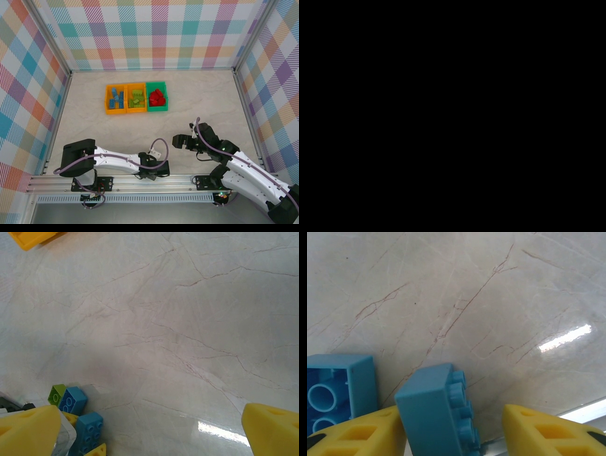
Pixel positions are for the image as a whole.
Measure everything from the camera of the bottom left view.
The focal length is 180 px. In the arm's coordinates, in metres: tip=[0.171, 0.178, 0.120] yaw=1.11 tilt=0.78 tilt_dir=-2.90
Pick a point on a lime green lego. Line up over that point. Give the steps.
Lime green lego: at (57, 393)
Where the gripper would land: (209, 388)
Offset right in the image: about -0.245 m
Offset up in the image: about -0.022 m
Image right, in the arm's axes = (cos(yaw), sin(yaw)) = (cos(1.11), sin(1.11)) = (0.445, 0.896)
Image up, in the arm's axes = (-sin(yaw), cos(yaw)) = (-0.896, 0.445)
Move = offset right * image right + offset up * image up = -0.245 * (0.445, 0.896) + (-0.022) * (-0.896, 0.445) = (-0.089, -0.229) m
Goal = tip + move = (0.171, 0.178) + (-0.089, -0.229) = (0.082, -0.051) m
Distance to move = sqrt((-0.089)^2 + (-0.229)^2) = 0.246 m
Lined up already (within 0.02 m)? 0.246 >= 0.02, so no
